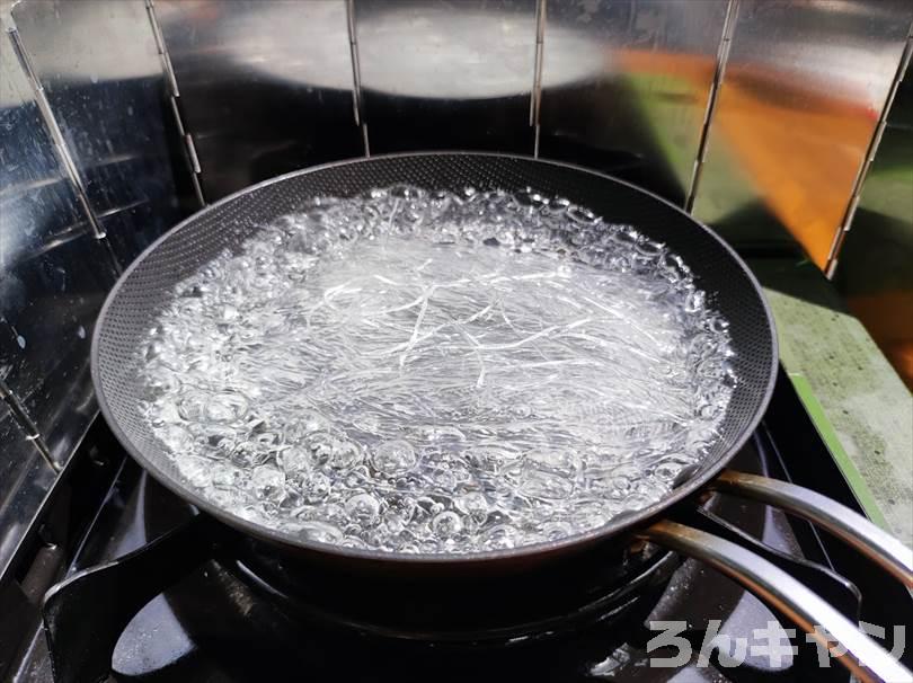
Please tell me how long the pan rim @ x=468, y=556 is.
I'd say 24.0 centimeters.
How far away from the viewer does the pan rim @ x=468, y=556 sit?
36.9 centimeters or so.
